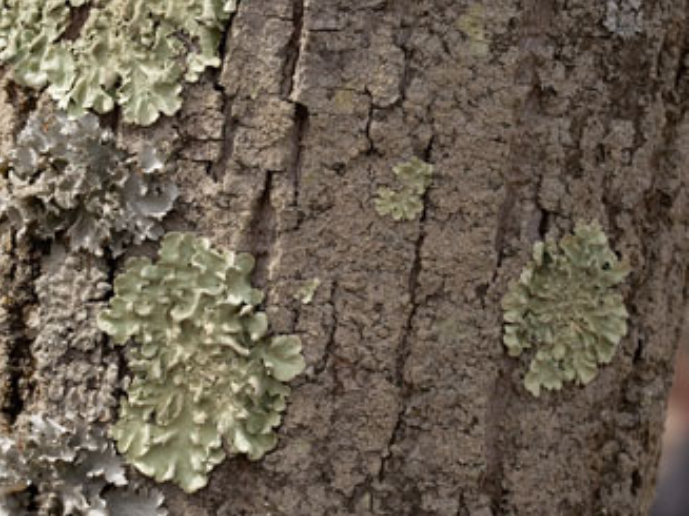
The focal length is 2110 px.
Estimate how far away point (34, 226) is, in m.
0.751
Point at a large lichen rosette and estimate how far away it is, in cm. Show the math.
Position in the image: (197, 361)
Endpoints: (186, 234), (205, 483)
Apparent size = sqrt((205 - 186)^2 + (483 - 234)^2) = 250 px
True size ≈ 8.7 cm
Distance = focal length * true size / apparent size = 2110 * 8.7 / 250 = 73.4 cm
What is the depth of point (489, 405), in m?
0.742
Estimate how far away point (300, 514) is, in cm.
73.1
